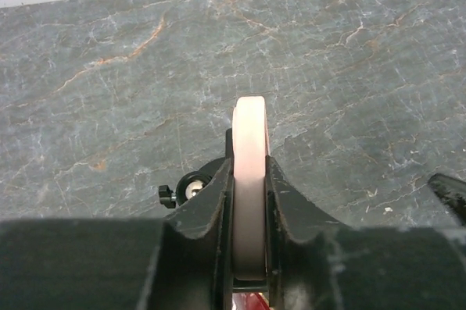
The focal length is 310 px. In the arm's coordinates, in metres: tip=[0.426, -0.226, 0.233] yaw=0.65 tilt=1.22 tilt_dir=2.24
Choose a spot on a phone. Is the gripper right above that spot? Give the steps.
Phone: at (250, 126)
Going straight down, the gripper lands at: (251, 165)
Gap right in the image ≈ 0.002 m
Gap up in the image ≈ 0.009 m
Image right, in the arm's axes = (cos(yaw), sin(yaw)) = (cos(0.65), sin(0.65)) = (0.796, 0.605)
Image up, in the arm's axes = (-sin(yaw), cos(yaw)) = (-0.605, 0.796)
Move = gap right × image right + gap up × image up = 0.002 × (0.796, 0.605) + 0.009 × (-0.605, 0.796) = (-0.004, 0.008) m
Target = tip + move = (0.426, -0.226) + (-0.004, 0.008) = (0.422, -0.218) m
Distance to move = √((-0.004)² + 0.008²) = 0.009 m
Lined up (within 0.02 m)? 0.009 < 0.02, so yes
